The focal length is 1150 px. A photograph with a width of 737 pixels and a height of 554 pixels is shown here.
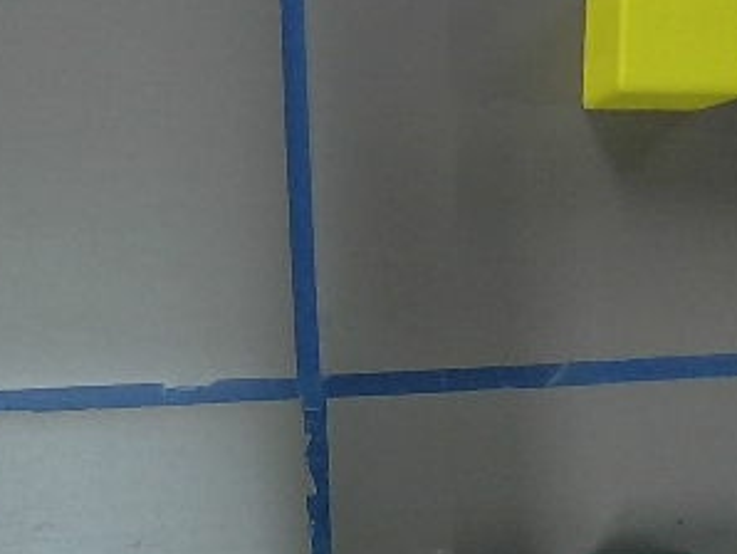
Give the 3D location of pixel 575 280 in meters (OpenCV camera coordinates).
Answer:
(0.085, 0.002, 0.498)

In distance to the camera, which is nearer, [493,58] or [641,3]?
[641,3]

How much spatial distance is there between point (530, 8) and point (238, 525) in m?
0.25

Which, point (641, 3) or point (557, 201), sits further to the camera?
point (557, 201)

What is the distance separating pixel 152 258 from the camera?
0.48 meters

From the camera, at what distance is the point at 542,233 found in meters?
0.50

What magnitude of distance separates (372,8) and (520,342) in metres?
0.15

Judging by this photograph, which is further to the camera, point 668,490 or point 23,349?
point 668,490

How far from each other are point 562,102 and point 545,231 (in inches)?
2.08

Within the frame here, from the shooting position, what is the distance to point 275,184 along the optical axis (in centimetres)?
48.3

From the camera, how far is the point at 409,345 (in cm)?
49.0

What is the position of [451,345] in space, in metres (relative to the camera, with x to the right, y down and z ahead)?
(0.034, 0.029, 0.492)

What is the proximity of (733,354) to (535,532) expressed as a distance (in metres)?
0.11

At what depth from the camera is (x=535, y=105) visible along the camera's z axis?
0.49 m

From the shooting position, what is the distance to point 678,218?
502 mm

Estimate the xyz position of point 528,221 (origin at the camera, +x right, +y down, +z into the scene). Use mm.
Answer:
(65, -23, 495)

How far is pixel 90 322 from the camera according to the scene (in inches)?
18.68

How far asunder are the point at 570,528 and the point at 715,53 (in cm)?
19.8

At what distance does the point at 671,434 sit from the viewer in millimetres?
503

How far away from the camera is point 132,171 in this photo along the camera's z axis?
0.48m

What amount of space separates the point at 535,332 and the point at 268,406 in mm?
116
